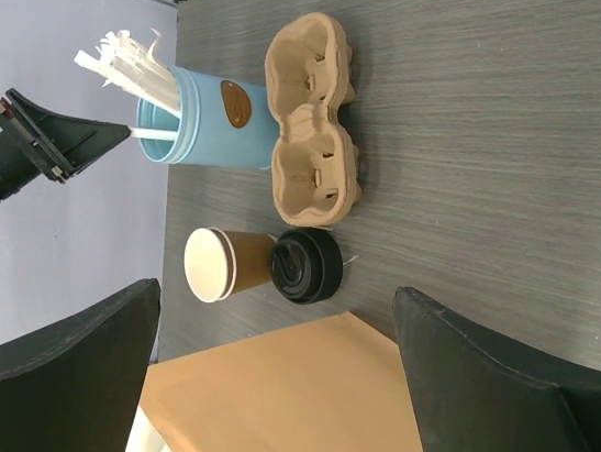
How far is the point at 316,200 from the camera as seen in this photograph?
1.620 feet

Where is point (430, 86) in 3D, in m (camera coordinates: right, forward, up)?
(0.121, 0.411, 0.131)

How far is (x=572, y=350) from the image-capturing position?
1.103 feet

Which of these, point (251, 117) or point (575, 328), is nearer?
point (575, 328)

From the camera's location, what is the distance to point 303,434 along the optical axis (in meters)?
0.28

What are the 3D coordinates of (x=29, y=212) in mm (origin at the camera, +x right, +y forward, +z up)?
(-445, 684, 22)

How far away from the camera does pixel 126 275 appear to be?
0.83 m

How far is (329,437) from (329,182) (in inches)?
10.80

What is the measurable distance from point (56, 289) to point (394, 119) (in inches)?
25.56

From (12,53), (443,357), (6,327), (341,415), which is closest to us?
(443,357)

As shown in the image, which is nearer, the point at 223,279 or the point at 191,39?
the point at 223,279

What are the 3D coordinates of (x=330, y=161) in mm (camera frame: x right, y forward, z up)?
(32, 480, 71)

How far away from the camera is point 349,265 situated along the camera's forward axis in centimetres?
48.7

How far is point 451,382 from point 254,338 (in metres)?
0.30

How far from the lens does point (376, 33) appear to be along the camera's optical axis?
451 mm

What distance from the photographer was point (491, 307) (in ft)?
1.24

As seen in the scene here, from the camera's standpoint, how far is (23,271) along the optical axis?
0.70m

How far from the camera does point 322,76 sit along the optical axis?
19.07 inches

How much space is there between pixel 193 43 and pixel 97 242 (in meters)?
0.39

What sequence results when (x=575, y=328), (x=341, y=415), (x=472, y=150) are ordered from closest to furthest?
(x=341, y=415)
(x=575, y=328)
(x=472, y=150)

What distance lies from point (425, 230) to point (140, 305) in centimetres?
34.0

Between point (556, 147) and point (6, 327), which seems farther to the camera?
point (6, 327)

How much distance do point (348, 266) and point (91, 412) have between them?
1.337 feet
